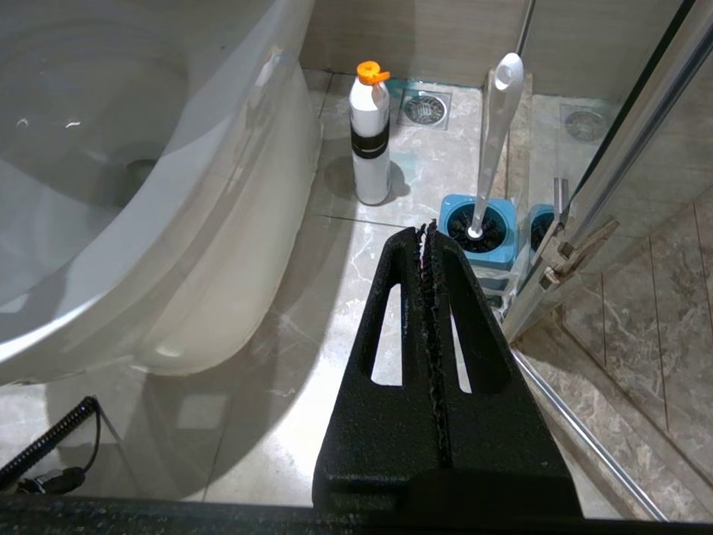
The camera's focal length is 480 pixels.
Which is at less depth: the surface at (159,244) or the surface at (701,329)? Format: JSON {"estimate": "surface at (159,244)"}
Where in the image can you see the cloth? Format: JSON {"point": null}
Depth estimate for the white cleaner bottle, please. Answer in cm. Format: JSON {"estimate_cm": 68}
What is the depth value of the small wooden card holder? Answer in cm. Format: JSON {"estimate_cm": null}
